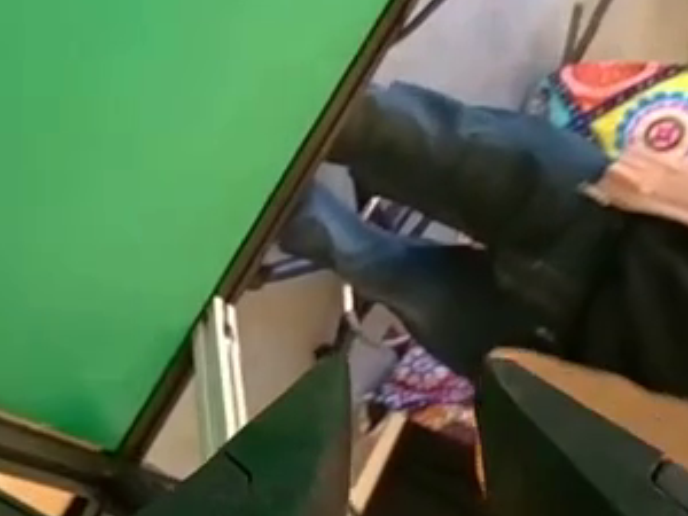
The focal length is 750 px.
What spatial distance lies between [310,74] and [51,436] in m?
0.250

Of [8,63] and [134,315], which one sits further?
[134,315]

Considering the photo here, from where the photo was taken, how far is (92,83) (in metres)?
0.339

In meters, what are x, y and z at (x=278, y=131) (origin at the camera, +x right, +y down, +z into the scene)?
(-0.039, -0.074, 0.439)

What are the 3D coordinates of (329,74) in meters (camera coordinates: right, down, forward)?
(-0.009, -0.112, 0.455)

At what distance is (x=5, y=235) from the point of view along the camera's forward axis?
1.085ft

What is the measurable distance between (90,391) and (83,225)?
9.5cm

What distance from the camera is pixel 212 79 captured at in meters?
0.389

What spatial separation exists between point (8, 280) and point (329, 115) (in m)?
0.218

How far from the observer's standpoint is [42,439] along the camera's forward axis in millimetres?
375

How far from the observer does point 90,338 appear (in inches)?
15.14

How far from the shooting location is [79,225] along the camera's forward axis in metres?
0.358

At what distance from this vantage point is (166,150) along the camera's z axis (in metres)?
0.382

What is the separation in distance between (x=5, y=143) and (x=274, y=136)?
160 millimetres

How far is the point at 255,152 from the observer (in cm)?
42.9

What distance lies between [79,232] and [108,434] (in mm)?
125

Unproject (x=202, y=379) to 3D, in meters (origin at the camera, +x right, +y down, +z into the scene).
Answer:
(-0.079, 0.068, 0.411)

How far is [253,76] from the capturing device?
0.409 m

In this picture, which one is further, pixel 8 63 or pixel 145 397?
pixel 145 397

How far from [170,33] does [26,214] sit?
0.111m
